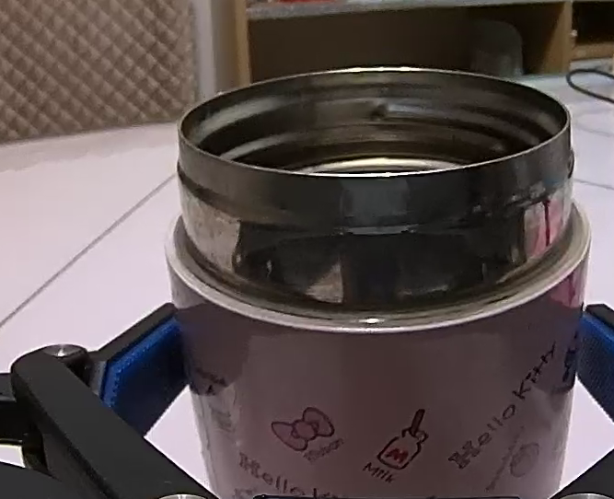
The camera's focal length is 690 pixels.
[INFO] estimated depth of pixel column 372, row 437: 10 cm.
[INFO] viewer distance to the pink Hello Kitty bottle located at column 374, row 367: 10 cm.
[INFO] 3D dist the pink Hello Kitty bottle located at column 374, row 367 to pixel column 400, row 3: 104 cm.
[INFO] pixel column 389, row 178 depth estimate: 9 cm.
